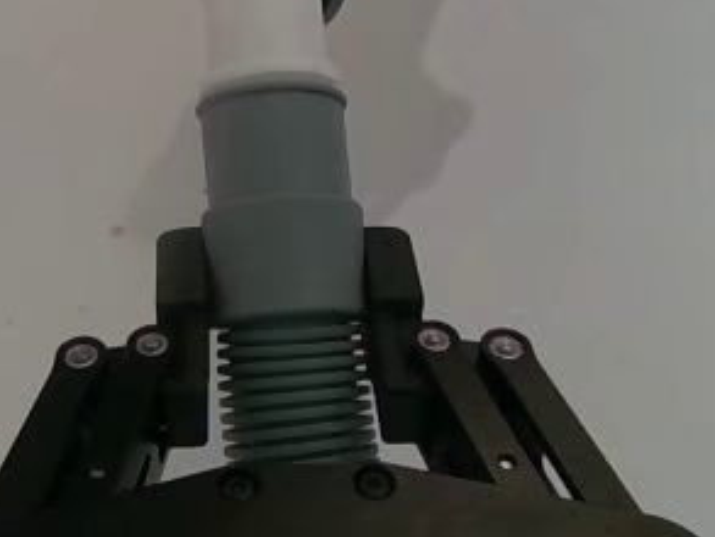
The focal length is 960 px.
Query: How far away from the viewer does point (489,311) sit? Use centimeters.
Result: 29.0 centimeters
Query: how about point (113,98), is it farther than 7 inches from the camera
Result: Yep
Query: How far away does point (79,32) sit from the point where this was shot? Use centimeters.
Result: 37.5 centimeters
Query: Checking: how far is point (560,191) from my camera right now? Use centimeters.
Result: 30.7 centimeters
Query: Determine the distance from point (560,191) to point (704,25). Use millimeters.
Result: 80 millimeters
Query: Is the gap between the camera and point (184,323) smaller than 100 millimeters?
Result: Nope
